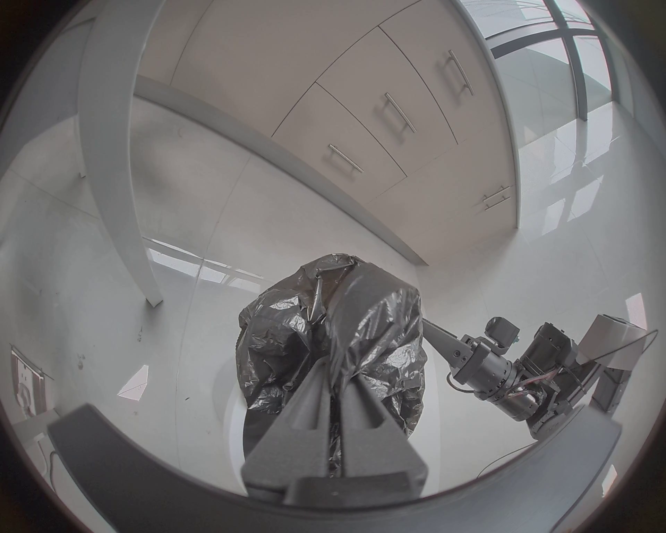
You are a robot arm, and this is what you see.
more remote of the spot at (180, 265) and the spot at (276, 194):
The spot at (276, 194).
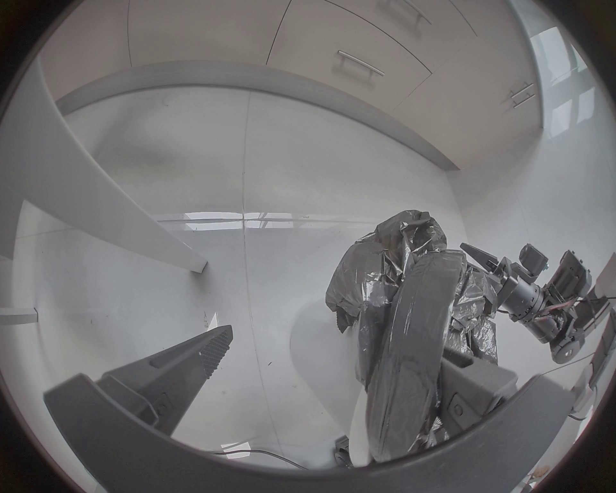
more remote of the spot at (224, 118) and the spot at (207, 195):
The spot at (224, 118).
